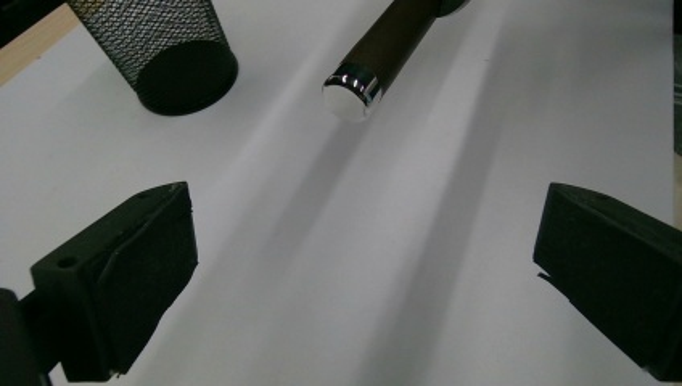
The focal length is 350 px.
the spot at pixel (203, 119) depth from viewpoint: 26.1 centimeters
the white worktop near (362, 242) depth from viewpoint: 20.0 centimeters
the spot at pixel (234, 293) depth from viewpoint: 19.2 centimeters
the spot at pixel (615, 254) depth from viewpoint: 6.9 centimeters
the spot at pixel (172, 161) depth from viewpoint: 24.3 centimeters
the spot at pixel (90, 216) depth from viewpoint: 22.6 centimeters
